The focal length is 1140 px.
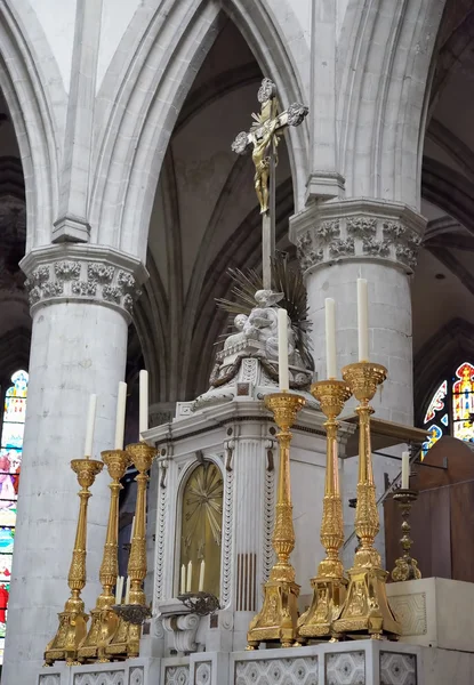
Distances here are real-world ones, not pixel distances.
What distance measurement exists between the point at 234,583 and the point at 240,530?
227 millimetres

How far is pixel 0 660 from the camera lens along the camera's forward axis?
19.0 meters

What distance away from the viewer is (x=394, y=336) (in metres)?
9.66

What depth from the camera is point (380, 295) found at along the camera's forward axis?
9.76m

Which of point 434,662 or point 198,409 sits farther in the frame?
point 198,409

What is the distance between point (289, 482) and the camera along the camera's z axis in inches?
185

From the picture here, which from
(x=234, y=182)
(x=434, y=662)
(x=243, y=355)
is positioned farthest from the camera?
(x=234, y=182)

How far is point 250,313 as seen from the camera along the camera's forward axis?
5.64 meters

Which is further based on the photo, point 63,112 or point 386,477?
point 63,112

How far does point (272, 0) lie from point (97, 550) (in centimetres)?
551

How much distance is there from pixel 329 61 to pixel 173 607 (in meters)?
6.56

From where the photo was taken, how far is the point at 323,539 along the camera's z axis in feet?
14.6

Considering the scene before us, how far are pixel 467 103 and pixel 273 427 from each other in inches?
433

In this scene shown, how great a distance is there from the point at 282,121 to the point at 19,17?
6707 millimetres

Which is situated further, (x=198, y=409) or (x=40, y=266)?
(x=40, y=266)

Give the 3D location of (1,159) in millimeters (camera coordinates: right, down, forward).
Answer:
(-3490, -2720, 16969)

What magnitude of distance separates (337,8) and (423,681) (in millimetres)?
7887

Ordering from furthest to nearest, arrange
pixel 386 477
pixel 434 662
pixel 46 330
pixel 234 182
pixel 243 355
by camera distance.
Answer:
pixel 234 182 > pixel 46 330 > pixel 386 477 > pixel 243 355 > pixel 434 662

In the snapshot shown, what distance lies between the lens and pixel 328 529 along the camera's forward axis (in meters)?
4.45

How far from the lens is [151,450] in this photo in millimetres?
5668

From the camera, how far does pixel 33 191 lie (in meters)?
11.5

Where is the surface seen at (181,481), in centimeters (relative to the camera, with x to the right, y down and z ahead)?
(-26, 66, 541)

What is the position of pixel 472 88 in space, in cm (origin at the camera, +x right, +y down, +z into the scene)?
(303, -327, 1473)
